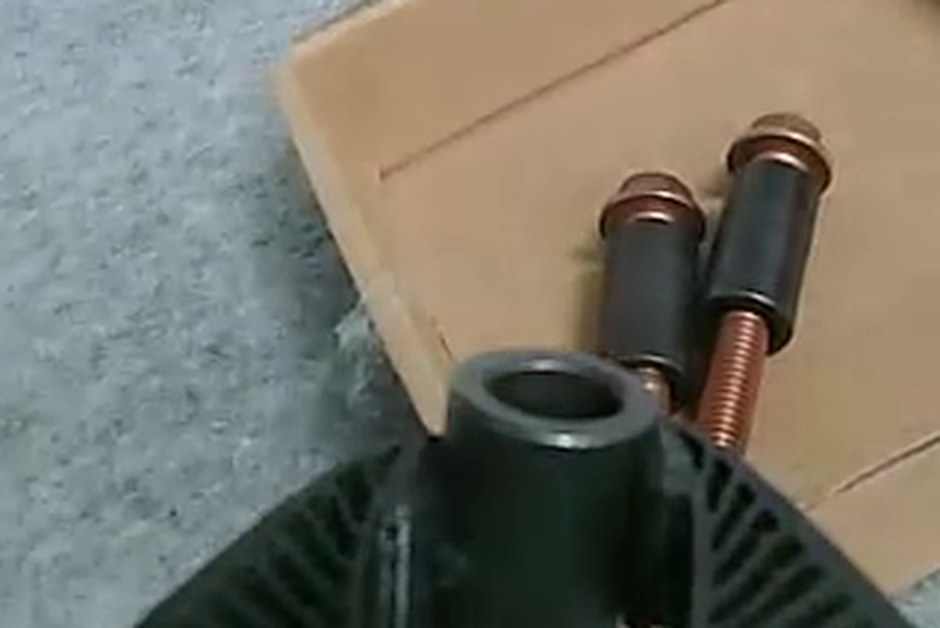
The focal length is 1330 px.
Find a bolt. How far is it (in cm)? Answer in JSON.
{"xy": [782, 163], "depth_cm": 25.7}
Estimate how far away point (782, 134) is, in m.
0.257
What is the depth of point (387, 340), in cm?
21.2
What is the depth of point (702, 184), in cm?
27.6
